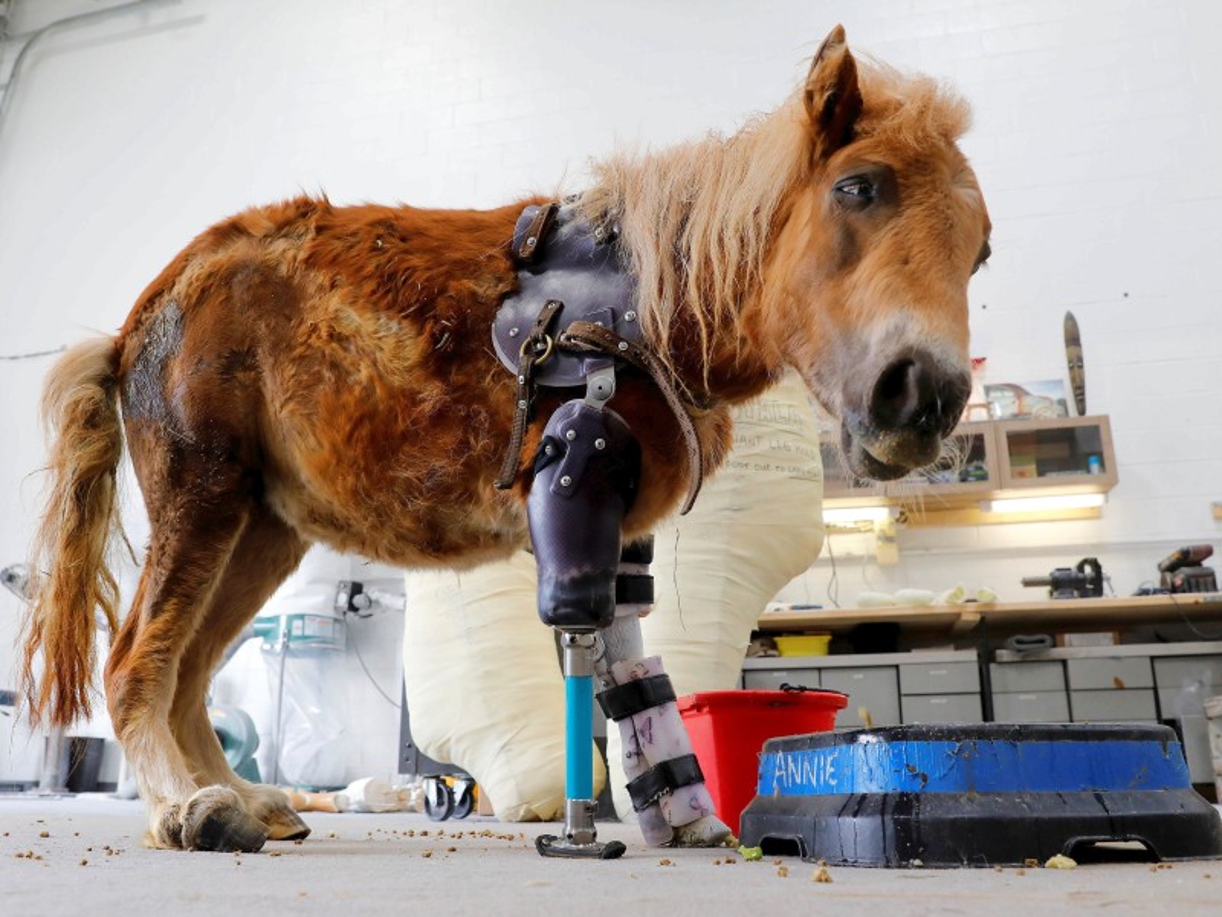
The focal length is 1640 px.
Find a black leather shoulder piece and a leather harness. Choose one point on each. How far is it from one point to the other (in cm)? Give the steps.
Black leather shoulder piece: pixel (567, 283), depth: about 182.0 cm
Leather harness: pixel (575, 324), depth: about 176.1 cm
Gap across the image: about 5.1 cm
Depth gap = 182.0 - 176.1 = 5.9 cm
Distance = sqrt(gap across the image^2 + depth gap^2) = sqrt(5.1^2 + 5.9^2) = 7.8 cm
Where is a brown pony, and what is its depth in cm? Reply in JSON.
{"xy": [422, 387], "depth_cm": 182.2}
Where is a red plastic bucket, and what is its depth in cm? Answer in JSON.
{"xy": [747, 734], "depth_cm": 206.3}
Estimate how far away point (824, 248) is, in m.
1.663
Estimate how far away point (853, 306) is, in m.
1.624
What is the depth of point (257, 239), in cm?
196.8
